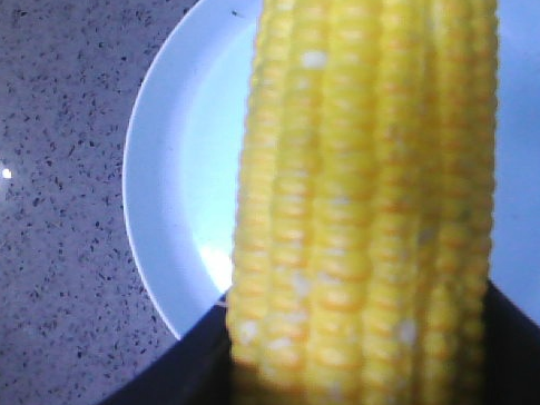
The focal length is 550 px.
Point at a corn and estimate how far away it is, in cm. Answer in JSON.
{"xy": [361, 253], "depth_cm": 7.9}
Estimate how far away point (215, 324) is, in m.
0.090
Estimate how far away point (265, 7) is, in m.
0.096
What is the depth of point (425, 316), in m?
0.082
